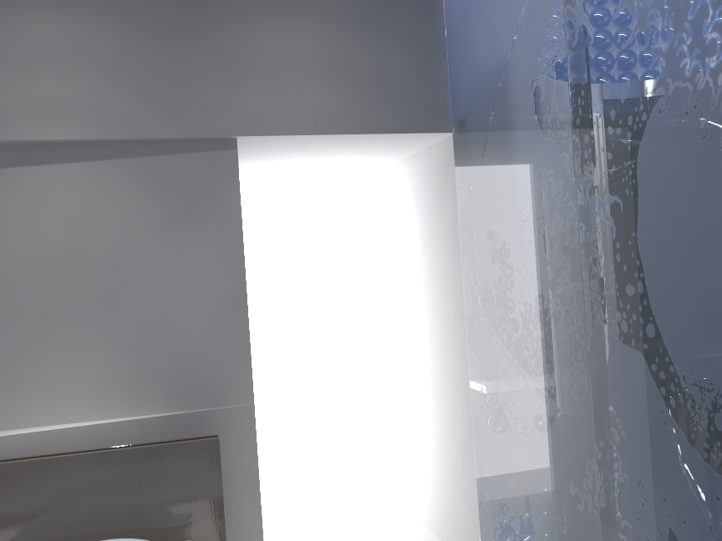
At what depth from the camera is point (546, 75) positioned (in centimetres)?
243

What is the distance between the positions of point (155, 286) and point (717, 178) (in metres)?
2.09

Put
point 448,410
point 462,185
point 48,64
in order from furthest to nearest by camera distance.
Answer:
point 448,410 → point 462,185 → point 48,64

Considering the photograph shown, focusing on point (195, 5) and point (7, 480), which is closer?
point (7, 480)

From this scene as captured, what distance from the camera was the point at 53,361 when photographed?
2861mm

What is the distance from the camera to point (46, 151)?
287 centimetres

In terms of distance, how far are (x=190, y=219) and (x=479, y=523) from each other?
1804mm

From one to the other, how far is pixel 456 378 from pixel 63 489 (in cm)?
174

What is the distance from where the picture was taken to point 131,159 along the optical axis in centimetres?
294

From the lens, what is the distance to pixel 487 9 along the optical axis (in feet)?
9.27

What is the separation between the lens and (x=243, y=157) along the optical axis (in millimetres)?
3553

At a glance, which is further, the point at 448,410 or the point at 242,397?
the point at 448,410

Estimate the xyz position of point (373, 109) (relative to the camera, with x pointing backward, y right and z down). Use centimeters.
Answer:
(-318, 5, -69)

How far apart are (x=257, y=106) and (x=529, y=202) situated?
1.19 m

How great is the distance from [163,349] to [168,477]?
51 cm

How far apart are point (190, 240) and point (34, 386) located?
82 centimetres

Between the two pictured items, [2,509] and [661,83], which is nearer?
[661,83]

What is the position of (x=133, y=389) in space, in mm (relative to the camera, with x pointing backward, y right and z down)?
(-2933, -904, 473)

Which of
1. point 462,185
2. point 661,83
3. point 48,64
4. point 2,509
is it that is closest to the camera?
point 661,83

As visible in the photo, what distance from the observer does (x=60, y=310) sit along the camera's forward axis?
2871mm

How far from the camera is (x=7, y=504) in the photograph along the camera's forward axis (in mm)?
2607

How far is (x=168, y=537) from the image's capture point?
273 centimetres

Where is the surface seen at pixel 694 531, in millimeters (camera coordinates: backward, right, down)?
(-1831, 818, 640)
